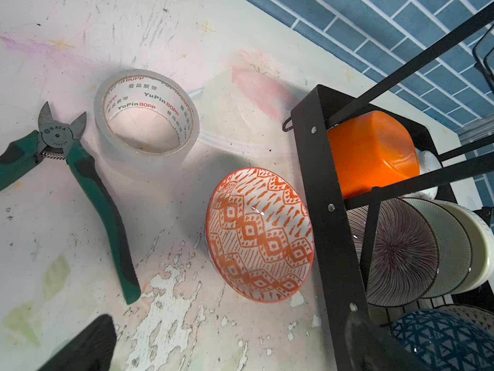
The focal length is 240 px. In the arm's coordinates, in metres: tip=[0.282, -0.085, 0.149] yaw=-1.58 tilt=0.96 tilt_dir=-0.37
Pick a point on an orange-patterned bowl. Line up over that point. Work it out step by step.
Orange-patterned bowl: at (259, 229)
Where the gripper would land: (153, 308)
Gap right in the picture ≈ 0.107 m
Gap up in the picture ≈ 0.074 m
Picture right, in the arm's axes = (cos(yaw), sin(yaw)) = (cos(-1.58), sin(-1.58)) = (-0.009, -1.000)
Picture up, in the arm's axes = (-sin(yaw), cos(yaw)) = (1.000, -0.009)
Move = gap right × picture right + gap up × picture up = 0.107 × (-0.009, -1.000) + 0.074 × (1.000, -0.009) = (0.073, -0.108) m
New position = tip + move = (0.282, -0.085) + (0.073, -0.108) = (0.355, -0.193) m
Length of the move = √(0.073² + (-0.108)²) = 0.130 m
Lined up already (within 0.02 m)? 0.130 ≥ 0.02, so no
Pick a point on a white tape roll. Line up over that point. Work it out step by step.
White tape roll: at (139, 89)
Where the gripper would land: (153, 308)
Gap right in the picture ≈ -0.042 m
Gap up in the picture ≈ 0.192 m
Picture right, in the arm's axes = (cos(yaw), sin(yaw)) = (cos(-1.58), sin(-1.58)) = (-0.009, -1.000)
Picture up, in the arm's axes = (-sin(yaw), cos(yaw)) = (1.000, -0.009)
Move = gap right × picture right + gap up × picture up = -0.042 × (-0.009, -1.000) + 0.192 × (1.000, -0.009) = (0.192, 0.040) m
New position = tip + move = (0.282, -0.085) + (0.192, 0.040) = (0.474, -0.045) m
Length of the move = √(0.192² + 0.040²) = 0.196 m
Lined up already (within 0.02 m)? 0.196 ≥ 0.02, so no
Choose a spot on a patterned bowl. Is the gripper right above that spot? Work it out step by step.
Patterned bowl: at (451, 345)
Where the gripper would land: (153, 308)
Gap right in the picture ≈ 0.289 m
Gap up in the picture ≈ -0.035 m
Picture right, in the arm's axes = (cos(yaw), sin(yaw)) = (cos(-1.58), sin(-1.58)) = (-0.009, -1.000)
Picture up, in the arm's axes = (-sin(yaw), cos(yaw)) = (1.000, -0.009)
Move = gap right × picture right + gap up × picture up = 0.289 × (-0.009, -1.000) + (-0.035) × (1.000, -0.009) = (-0.038, -0.289) m
New position = tip + move = (0.282, -0.085) + (-0.038, -0.289) = (0.244, -0.374) m
Length of the move = √((-0.038)² + (-0.289)²) = 0.291 m
Lined up (within 0.02 m)? 0.291 ≥ 0.02, so no
